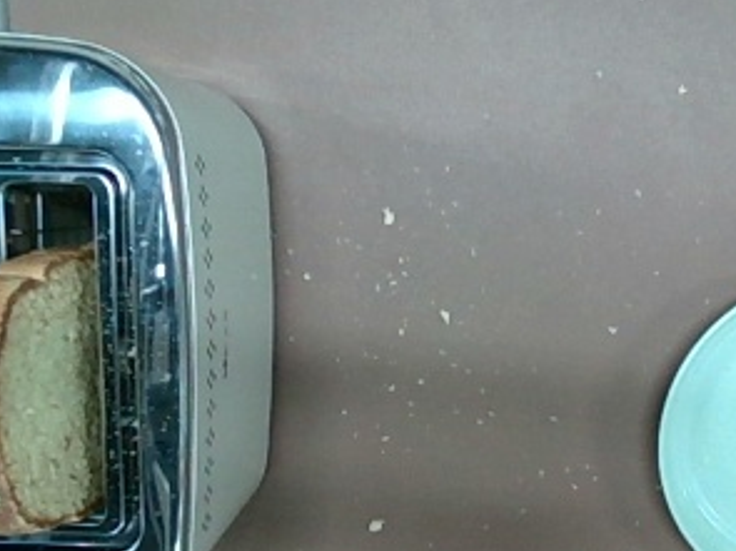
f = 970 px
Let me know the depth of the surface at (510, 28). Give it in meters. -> 0.546
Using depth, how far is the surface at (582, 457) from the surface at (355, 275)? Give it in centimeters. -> 17.2
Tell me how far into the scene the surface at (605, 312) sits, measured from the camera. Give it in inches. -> 21.8
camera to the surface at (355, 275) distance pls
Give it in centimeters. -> 56.7
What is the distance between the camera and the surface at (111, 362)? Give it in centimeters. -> 39.9
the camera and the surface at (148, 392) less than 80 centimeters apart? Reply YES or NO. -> YES
